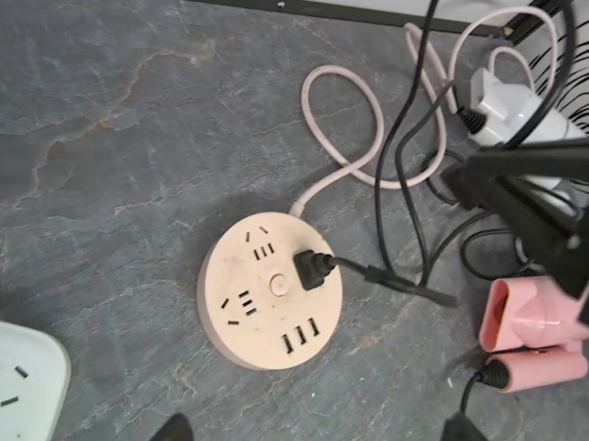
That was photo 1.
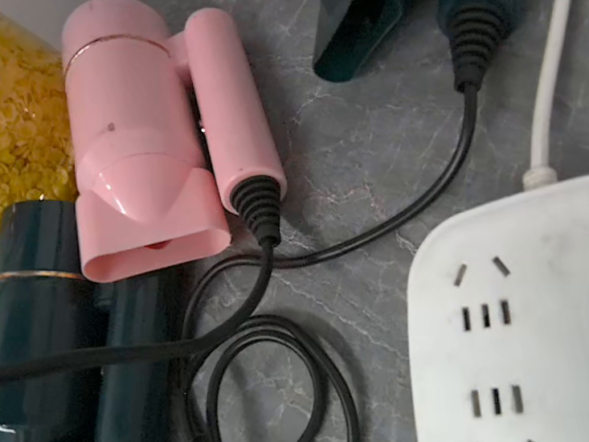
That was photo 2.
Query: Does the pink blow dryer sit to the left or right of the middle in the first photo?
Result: Right
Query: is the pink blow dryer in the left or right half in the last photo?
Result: Left
